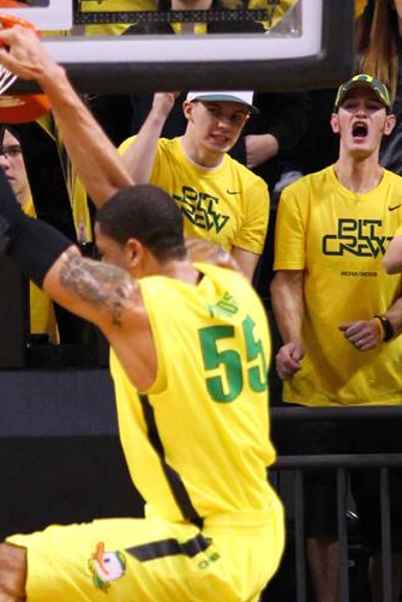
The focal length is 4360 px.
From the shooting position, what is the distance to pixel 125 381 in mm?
12908

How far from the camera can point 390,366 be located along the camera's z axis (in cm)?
1892

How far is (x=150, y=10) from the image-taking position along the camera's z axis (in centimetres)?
1457

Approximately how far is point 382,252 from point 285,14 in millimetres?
4726

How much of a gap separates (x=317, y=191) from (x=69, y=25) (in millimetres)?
5091

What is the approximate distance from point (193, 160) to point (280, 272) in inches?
25.1

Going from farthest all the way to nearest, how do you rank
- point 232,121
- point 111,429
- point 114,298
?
point 232,121 > point 111,429 > point 114,298

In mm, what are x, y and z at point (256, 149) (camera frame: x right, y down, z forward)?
(256, -704, 20244)

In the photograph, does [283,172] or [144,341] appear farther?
[283,172]

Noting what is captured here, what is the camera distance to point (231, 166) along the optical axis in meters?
19.1

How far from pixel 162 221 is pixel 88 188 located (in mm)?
731

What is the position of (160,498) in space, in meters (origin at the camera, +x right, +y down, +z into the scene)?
(-0.12, 0.58, 12.87)

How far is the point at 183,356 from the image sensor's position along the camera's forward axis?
12456 millimetres

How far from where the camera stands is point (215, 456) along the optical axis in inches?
501

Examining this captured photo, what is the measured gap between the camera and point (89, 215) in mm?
17527

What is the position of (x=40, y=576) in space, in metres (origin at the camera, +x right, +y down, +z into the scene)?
(-0.46, 0.78, 12.35)

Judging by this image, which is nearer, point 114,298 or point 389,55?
point 114,298

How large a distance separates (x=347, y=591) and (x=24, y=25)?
5.53 meters

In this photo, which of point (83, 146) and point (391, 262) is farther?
point (391, 262)

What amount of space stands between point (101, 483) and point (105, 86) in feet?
6.43

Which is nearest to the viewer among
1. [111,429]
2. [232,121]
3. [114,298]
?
[114,298]

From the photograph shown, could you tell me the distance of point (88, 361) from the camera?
16300 mm

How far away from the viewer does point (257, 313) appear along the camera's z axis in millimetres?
12946
